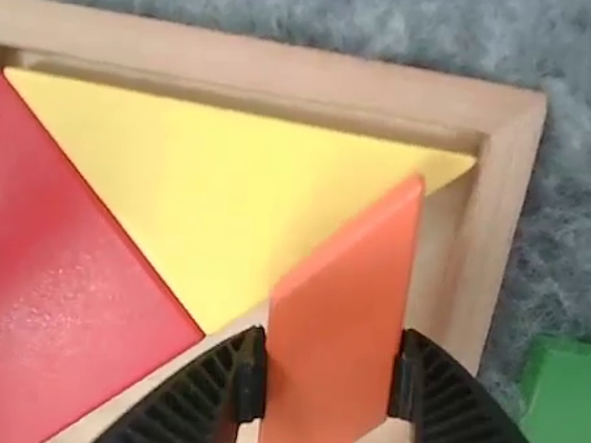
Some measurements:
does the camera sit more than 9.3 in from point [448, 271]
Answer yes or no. no
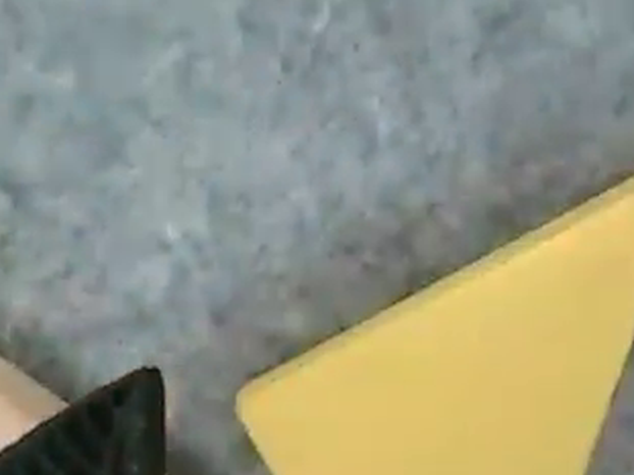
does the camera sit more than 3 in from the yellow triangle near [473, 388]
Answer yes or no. yes
